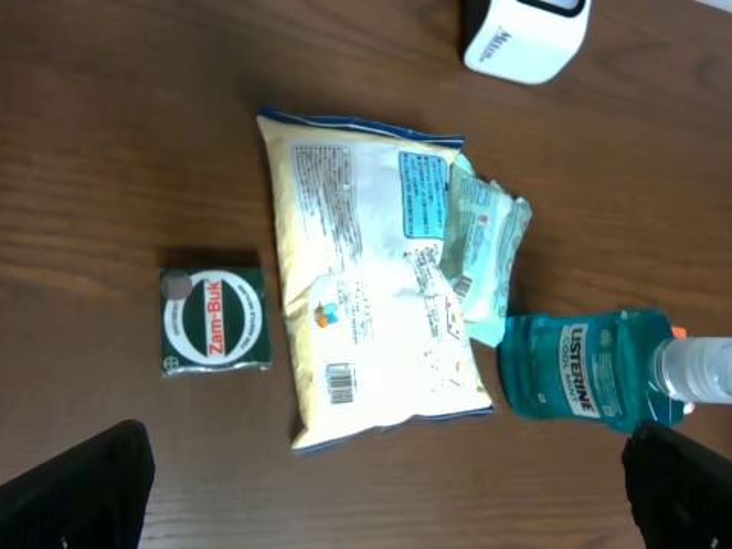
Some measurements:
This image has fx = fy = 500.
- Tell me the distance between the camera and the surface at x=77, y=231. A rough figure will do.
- Around 303 millimetres.
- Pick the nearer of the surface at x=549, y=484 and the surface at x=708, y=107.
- The surface at x=549, y=484.
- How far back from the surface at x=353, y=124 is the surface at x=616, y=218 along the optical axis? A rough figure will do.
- Around 124 millimetres.
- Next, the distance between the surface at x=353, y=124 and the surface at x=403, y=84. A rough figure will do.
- Around 100 millimetres.
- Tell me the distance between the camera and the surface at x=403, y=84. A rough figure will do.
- Around 392 millimetres.
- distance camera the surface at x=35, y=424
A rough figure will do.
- Around 280 millimetres.
